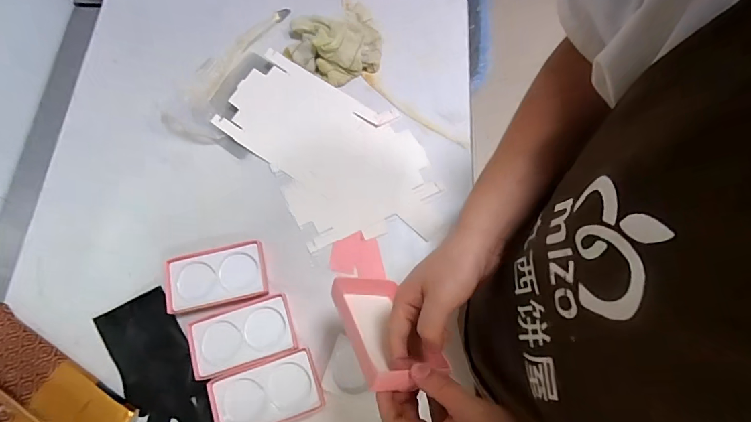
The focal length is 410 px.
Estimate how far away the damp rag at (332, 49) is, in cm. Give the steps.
Opposite edges: (285, 56), (374, 24)
True size ≈ 16.6 cm
Size in the image = √((374 - 285)² + (56 - 24)²) = 95 px
Depth = focal length × true size / size in the image = 410 × 16.6 / 95 = 71.6 cm
